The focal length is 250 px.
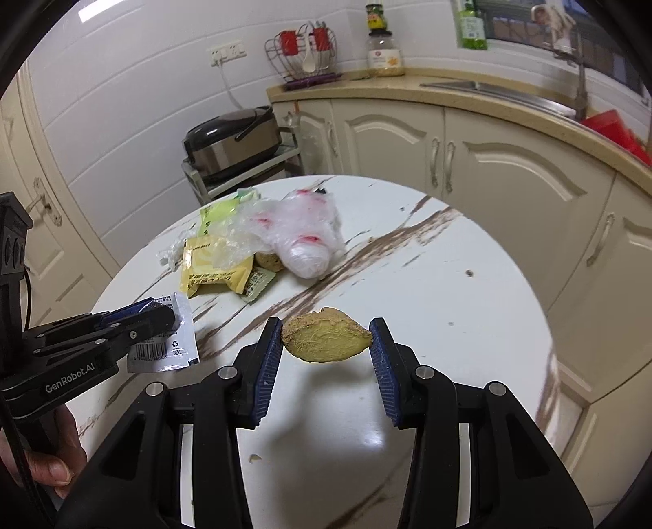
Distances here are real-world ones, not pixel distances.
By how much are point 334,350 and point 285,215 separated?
0.14 metres

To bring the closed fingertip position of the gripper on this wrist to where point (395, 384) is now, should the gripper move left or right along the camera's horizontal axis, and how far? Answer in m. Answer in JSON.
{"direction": "right", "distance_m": 0.022}

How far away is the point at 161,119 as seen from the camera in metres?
0.74

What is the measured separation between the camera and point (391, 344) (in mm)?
96

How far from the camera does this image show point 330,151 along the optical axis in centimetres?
91.0

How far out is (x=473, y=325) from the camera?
0.16 meters

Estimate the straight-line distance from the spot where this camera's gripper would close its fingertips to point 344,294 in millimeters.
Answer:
80

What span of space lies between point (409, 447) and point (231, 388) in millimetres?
115

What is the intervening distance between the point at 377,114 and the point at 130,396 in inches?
31.52

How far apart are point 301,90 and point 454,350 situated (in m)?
1.00

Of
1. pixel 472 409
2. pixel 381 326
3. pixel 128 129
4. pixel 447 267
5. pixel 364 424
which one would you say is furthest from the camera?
pixel 128 129

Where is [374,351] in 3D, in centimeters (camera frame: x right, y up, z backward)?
(2.2, -4.0, -10.5)

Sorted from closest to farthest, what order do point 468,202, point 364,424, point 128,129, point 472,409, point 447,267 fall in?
point 472,409 → point 364,424 → point 447,267 → point 468,202 → point 128,129

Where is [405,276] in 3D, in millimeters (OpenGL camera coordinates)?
(69, -12, -208)

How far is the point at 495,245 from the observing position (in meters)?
0.21

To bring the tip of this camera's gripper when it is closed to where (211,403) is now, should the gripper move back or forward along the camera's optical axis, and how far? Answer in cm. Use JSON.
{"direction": "back", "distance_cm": 6.8}

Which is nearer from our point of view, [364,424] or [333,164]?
[364,424]

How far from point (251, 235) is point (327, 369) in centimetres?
12.7

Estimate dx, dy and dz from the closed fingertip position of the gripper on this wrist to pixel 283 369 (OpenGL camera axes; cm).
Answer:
(-3.0, -4.1, -3.9)

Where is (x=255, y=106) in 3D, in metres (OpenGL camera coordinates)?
(-0.314, 0.714, -0.968)

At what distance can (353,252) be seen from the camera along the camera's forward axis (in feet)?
0.80

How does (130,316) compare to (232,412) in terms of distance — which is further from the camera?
(130,316)

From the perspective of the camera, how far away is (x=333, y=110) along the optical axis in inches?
29.74

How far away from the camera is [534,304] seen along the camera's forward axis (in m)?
0.15

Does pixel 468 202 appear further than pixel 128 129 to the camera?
No

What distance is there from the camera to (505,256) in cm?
19.5

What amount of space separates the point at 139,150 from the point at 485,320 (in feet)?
3.81
